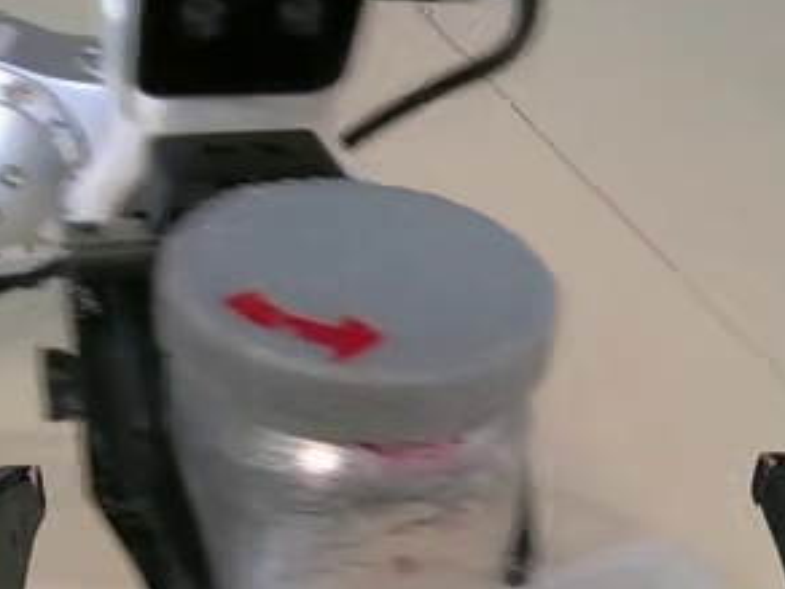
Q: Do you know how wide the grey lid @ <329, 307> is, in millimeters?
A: Around 45 mm
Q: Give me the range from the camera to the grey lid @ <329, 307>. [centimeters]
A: Around 11.8 cm
